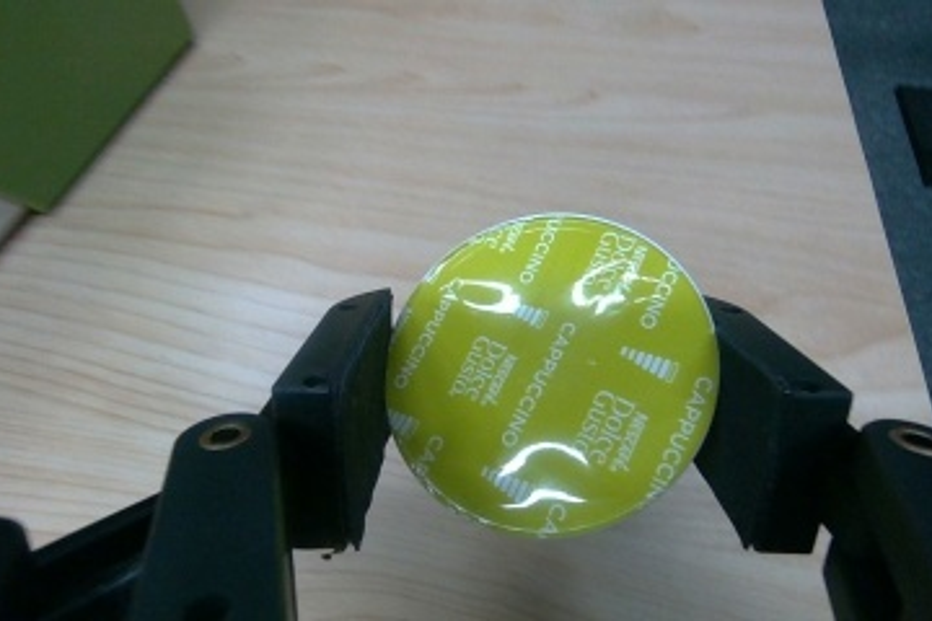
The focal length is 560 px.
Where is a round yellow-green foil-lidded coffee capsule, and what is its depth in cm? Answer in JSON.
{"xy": [555, 376], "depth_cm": 8.6}
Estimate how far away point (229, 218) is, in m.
0.208
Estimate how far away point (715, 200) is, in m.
0.208
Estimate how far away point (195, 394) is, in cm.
16.8
